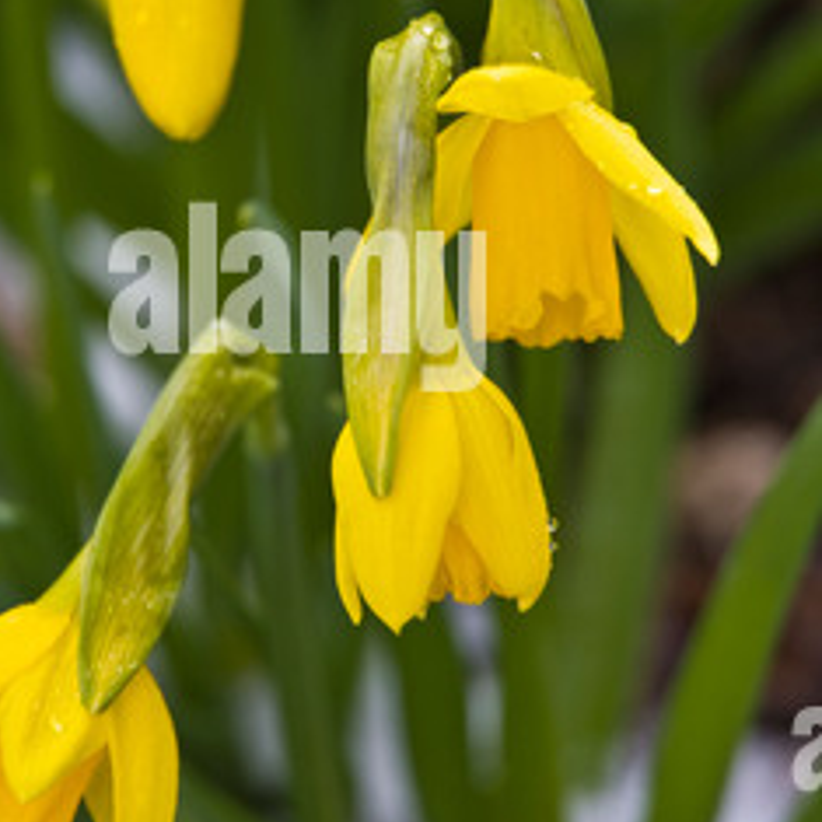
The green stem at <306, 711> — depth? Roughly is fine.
Roughly 36 cm.

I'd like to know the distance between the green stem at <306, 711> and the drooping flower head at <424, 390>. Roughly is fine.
Roughly 8 cm.

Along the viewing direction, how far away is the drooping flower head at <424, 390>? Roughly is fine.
Roughly 29 cm.

